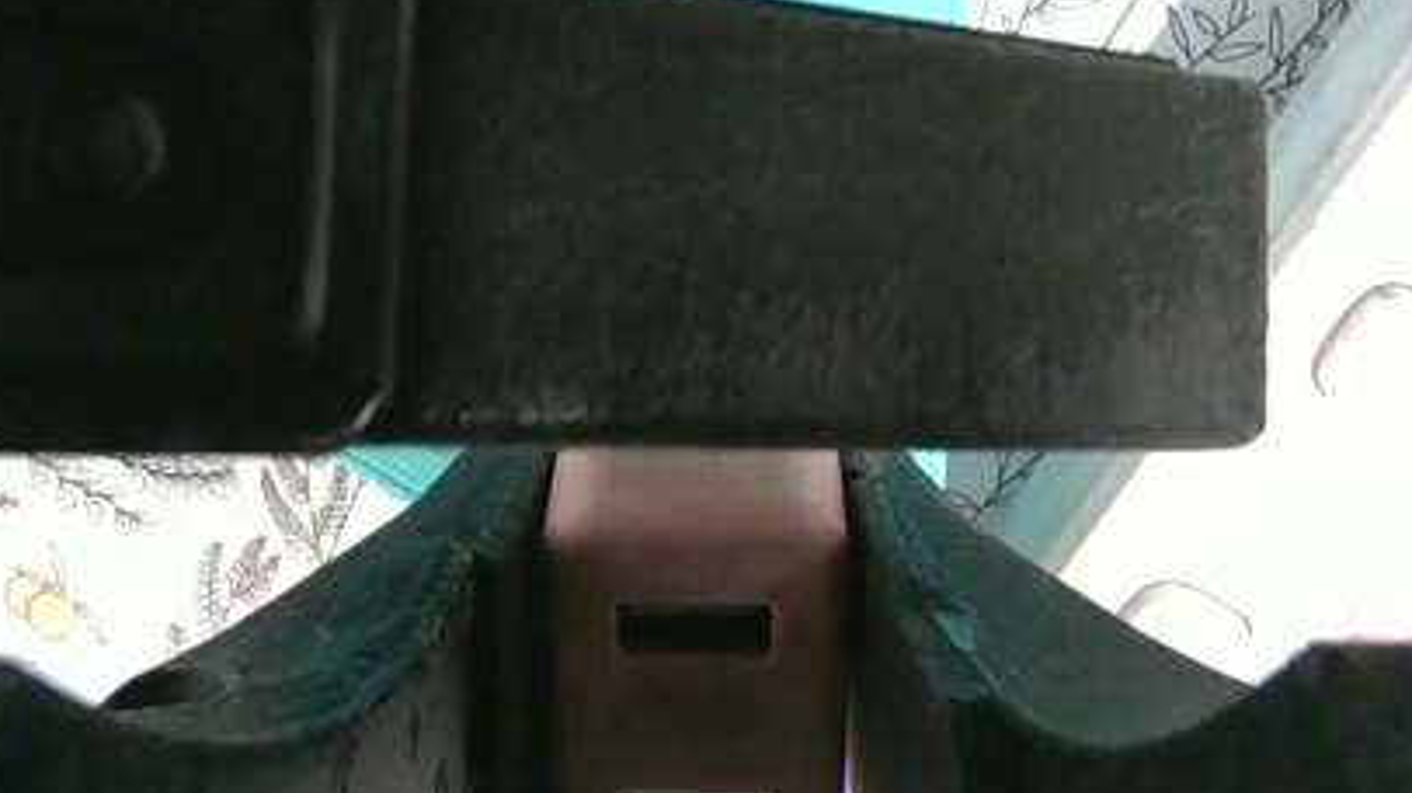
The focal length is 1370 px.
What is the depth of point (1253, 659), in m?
0.16
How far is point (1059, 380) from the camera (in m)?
0.07
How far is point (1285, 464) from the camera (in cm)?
15.2
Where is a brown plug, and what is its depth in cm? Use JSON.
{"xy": [693, 589], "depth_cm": 11.0}
